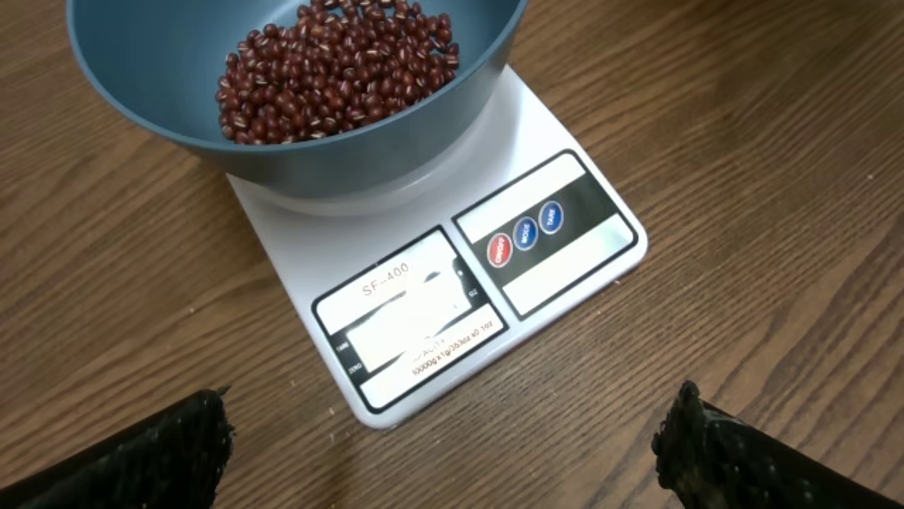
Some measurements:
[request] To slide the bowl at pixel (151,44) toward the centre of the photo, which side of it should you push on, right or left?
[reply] Left.
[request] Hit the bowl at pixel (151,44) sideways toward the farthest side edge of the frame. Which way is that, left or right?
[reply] Right.
